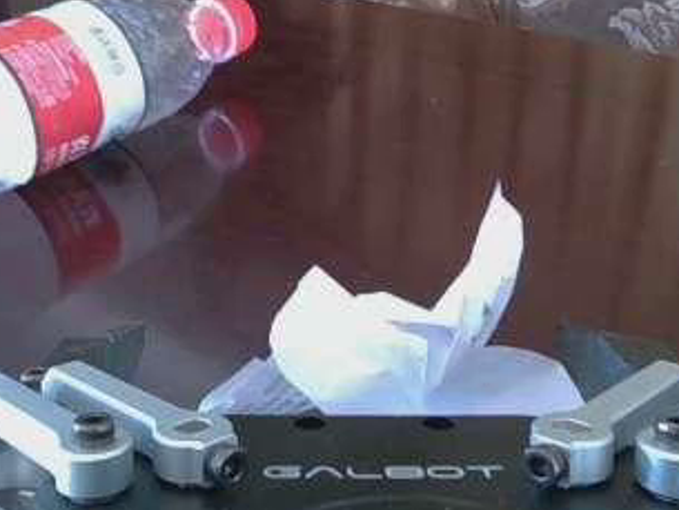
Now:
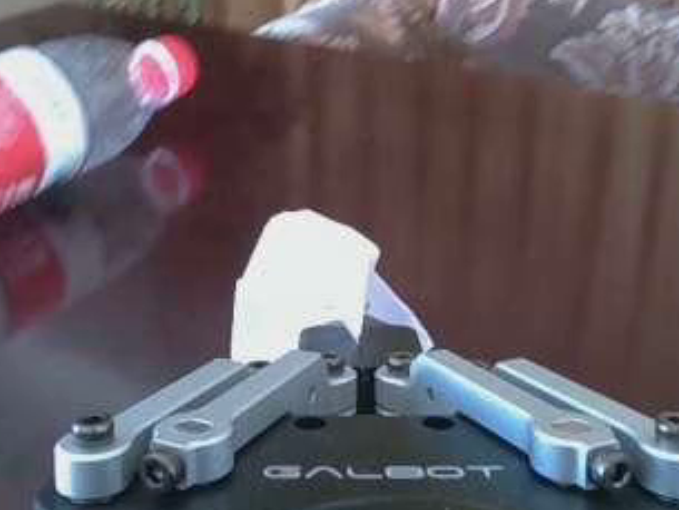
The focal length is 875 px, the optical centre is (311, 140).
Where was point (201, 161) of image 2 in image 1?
[257, 122]
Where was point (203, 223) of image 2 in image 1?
[265, 187]
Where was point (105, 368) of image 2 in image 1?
[166, 337]
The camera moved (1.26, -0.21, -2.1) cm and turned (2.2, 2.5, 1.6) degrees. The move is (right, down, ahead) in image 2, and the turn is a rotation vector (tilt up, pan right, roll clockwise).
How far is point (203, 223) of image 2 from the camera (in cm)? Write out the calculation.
In image 1: (265, 187)
Lens distortion: small
Corrected for the turn = (265, 187) rotated by (-2.2, -2.5, -1.6) degrees = (228, 223)
Parallax in x = 228 - 203 = 25 px
Pixels from centre = 228 - 311 = -83 px
Depth = (focal length × move right - pixels from centre × move ahead) / parallax = (875 × 1.26 - (-83) × (-2.1)) / 25 = (1102.5 - 174.3) / 25 = 928.2 / 25 = 37.1 cm
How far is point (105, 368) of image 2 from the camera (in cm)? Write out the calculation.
In image 1: (166, 337)
Lens distortion: small
Corrected for the turn = (166, 337) rotated by (-2.2, -2.5, -1.6) degrees = (131, 379)
Parallax in x = 131 - 105 = 26 px
Pixels from centre = 131 - 311 = -180 px
Depth = (focal length × move right - pixels from centre × move ahead) / parallax = (875 × 1.26 - (-180) × (-2.1)) / 26 = (1102.5 - 378) / 26 = 724.5 / 26 = 27.9 cm
